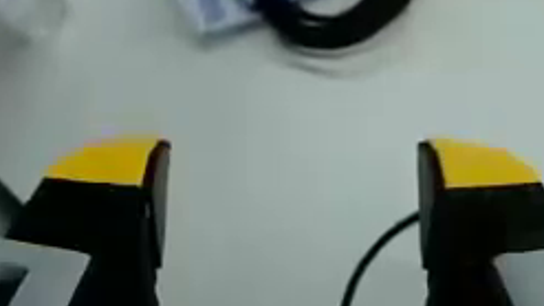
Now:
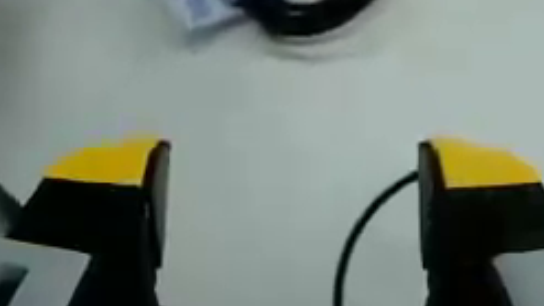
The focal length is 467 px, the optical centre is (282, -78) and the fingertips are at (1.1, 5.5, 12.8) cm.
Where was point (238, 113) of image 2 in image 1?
[248, 122]
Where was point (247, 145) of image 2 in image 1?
[256, 157]
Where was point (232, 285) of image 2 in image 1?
[234, 300]
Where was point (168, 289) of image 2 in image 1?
[168, 299]
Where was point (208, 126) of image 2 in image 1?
[215, 133]
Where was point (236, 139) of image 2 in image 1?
[245, 150]
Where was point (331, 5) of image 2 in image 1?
[352, 19]
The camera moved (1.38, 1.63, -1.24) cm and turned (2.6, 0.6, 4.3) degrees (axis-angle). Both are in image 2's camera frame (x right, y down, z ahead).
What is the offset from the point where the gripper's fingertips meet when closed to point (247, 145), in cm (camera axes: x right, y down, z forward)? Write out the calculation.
In image 1: (256, 157)
Lens distortion: too large to triangulate
Estimated depth ≈ 24.5 cm
Right of the camera ≈ -2.0 cm
Down from the camera ≈ 12.7 cm
Offset = (right, down, depth) − fingertips = (-2.0, 12.7, 24.5) − (1.1, 5.5, 12.8) = (-3.1, 7.2, 11.7) cm
Is that point where the fingertips would close? no
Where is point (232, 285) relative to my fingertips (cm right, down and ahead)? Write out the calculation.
In image 1: (234, 300)
Lens distortion: too large to triangulate
Estimated depth ≈ 18.1 cm
Right of the camera ≈ -2.5 cm
Down from the camera ≈ 18.2 cm
Offset = (right, down, depth) − fingertips = (-2.5, 18.2, 18.1) − (1.1, 5.5, 12.8) = (-3.6, 12.7, 5.3) cm
Is that point where the fingertips would close? no
